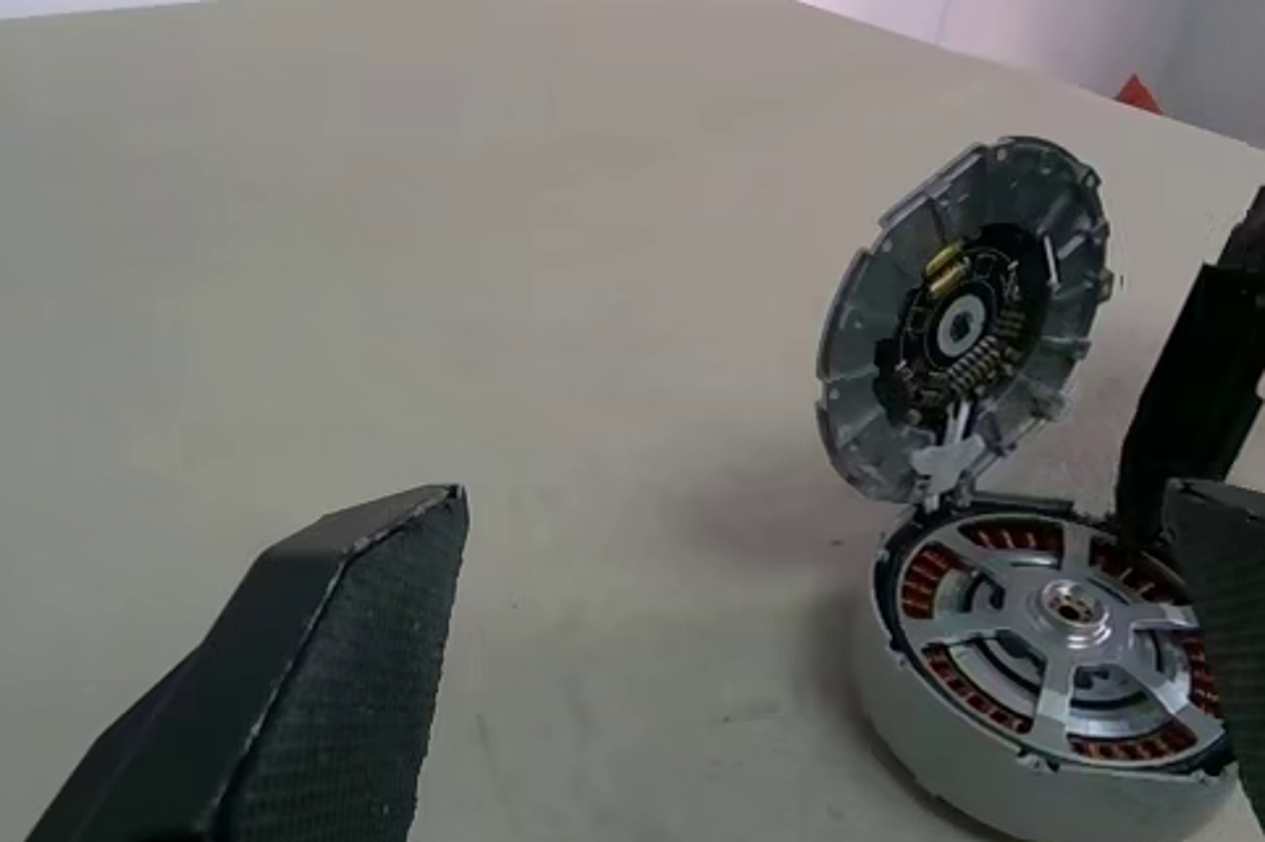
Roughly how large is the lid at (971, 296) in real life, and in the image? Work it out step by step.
Real size ~ 8.9 cm
Edges: (888, 500), (1036, 139)
Size in pixels = sqrt((1036 - 888)**2 + (500 - 139)**2) = 390 px
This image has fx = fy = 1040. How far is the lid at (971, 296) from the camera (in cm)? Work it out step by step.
Depth = focal length * real size / size in pixels = 1040 * 8.9 / 390 = 23.7 cm
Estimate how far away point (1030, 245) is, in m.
0.235
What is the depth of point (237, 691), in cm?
6.3
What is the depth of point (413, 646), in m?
0.087
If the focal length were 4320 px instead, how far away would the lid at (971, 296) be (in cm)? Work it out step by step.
Depth = focal length * real size / size in pixels = 4320 * 8.9 / 390 = 98.6 cm
